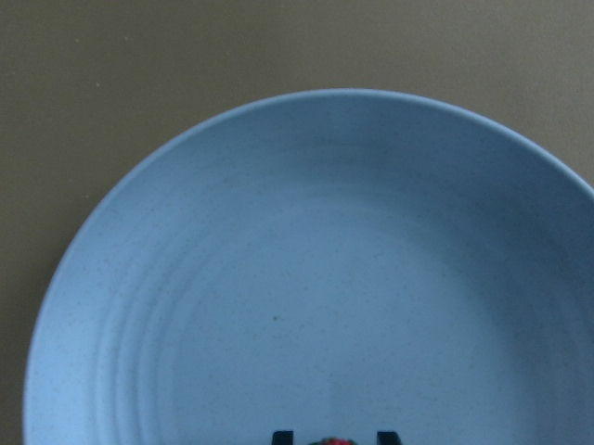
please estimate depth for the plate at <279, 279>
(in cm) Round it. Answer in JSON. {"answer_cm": 17}
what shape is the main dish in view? Round
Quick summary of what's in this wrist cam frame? A light blue plate or shallow bowl sits on a brownish surface, with dark gripper tips and a bit of something red at the bottom edge.
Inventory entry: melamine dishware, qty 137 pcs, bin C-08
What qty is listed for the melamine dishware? The listed quantity is 137 pcs.
